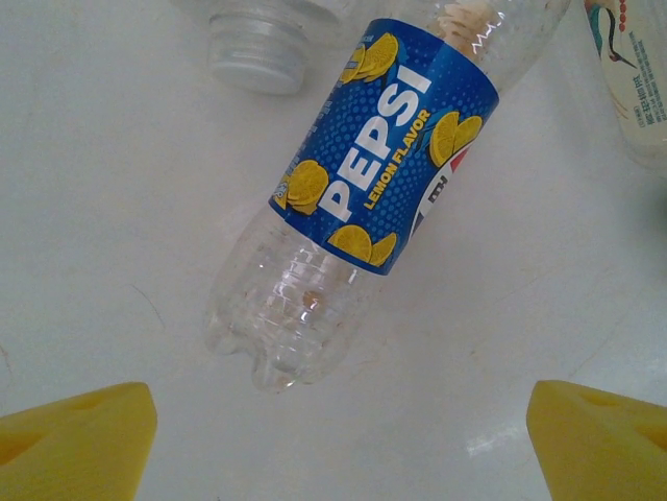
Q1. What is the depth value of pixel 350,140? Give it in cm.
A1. 13.7 centimetres

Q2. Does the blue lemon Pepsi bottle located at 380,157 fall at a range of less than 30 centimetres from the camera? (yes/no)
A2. Yes

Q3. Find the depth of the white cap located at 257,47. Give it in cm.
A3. 15.3 centimetres

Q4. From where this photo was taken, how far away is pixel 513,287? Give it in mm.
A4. 190 millimetres

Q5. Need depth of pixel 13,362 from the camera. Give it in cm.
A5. 24.5 centimetres

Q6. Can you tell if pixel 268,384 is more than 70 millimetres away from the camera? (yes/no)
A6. Yes

